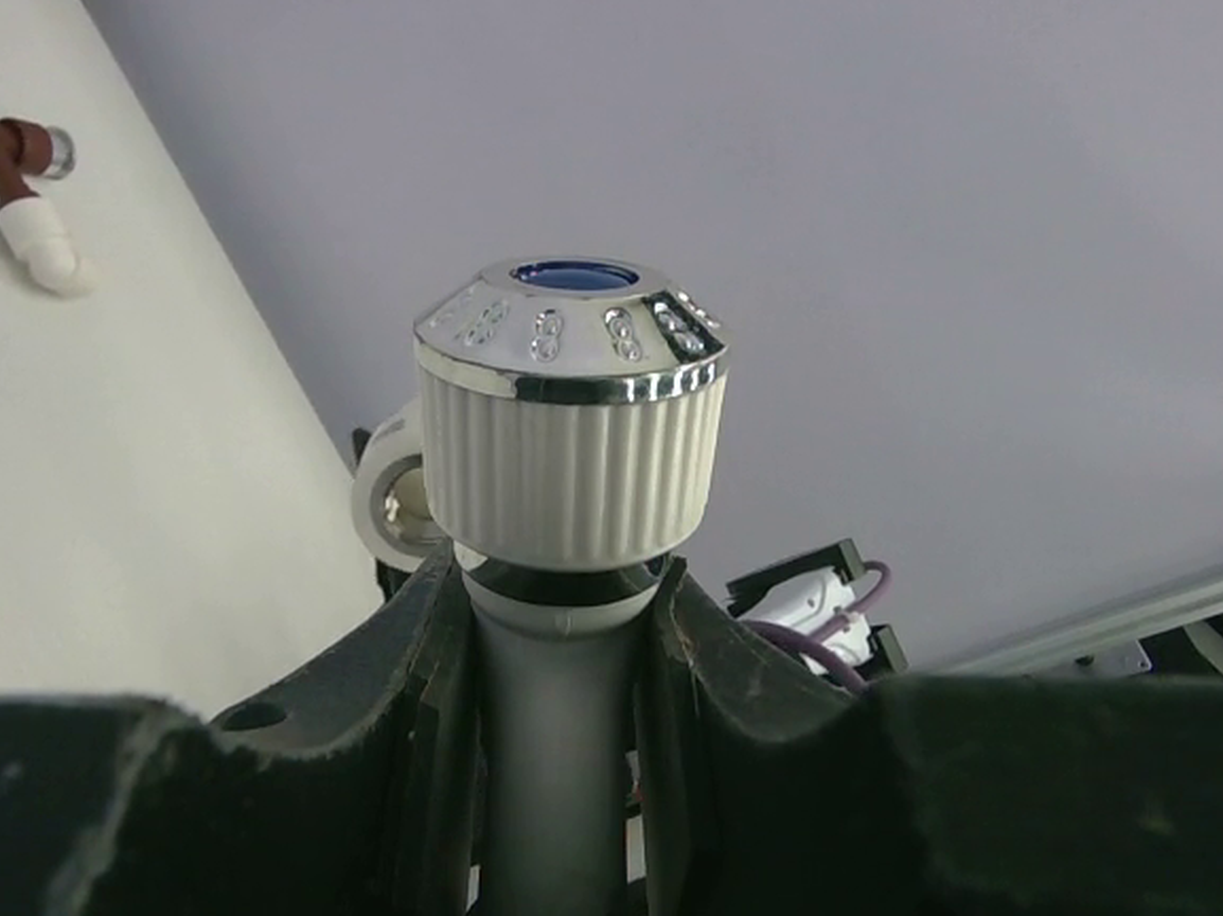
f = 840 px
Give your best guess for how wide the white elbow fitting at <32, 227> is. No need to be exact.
Approximately 0.03m.

